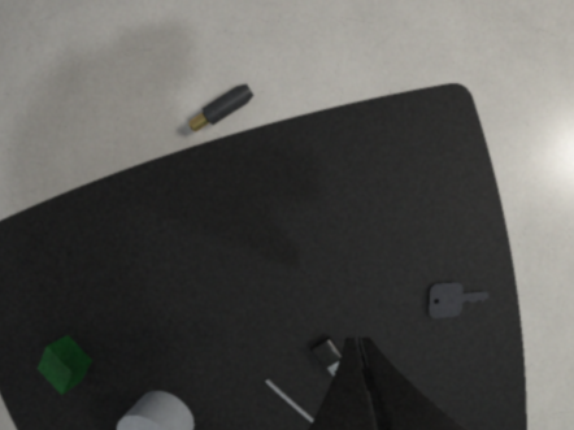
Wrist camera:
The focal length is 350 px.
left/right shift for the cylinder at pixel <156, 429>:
0.13 m left
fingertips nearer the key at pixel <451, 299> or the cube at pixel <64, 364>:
The key
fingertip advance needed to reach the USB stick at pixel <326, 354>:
0.07 m
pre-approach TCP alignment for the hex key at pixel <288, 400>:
0.04 m left and 0.08 m down
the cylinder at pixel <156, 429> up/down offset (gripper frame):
0.09 m down
